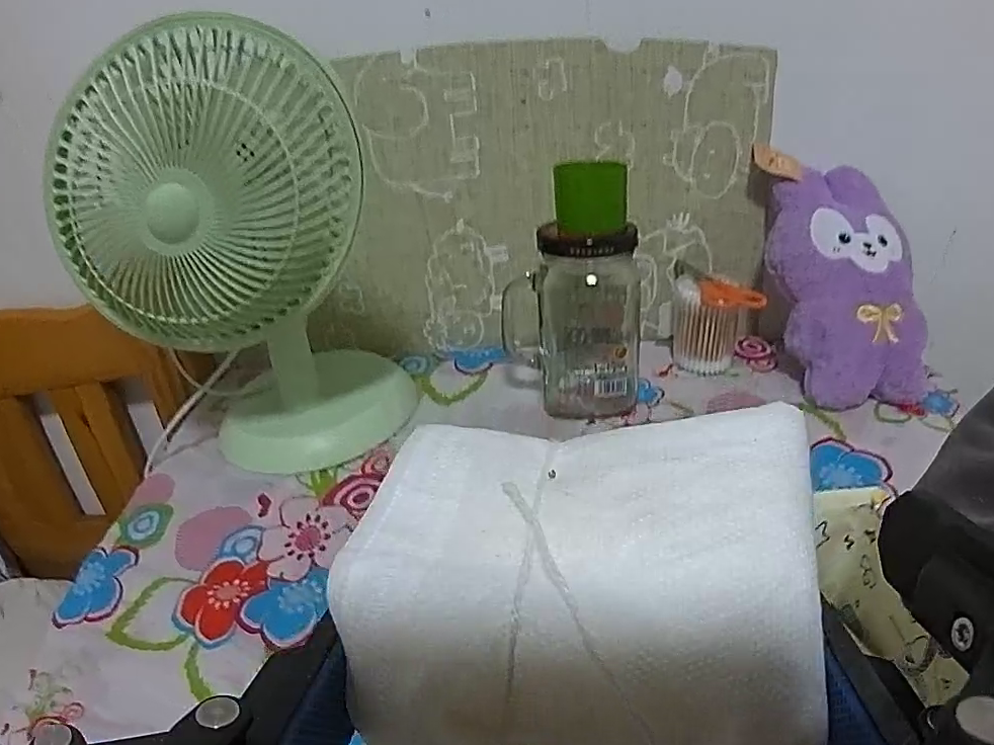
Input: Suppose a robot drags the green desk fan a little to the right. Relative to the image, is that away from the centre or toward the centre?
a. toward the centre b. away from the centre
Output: a
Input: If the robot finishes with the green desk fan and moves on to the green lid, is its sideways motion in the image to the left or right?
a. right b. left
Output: a
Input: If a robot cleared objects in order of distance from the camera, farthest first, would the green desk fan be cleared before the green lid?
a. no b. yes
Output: a
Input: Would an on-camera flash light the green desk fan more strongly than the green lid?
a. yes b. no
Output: a
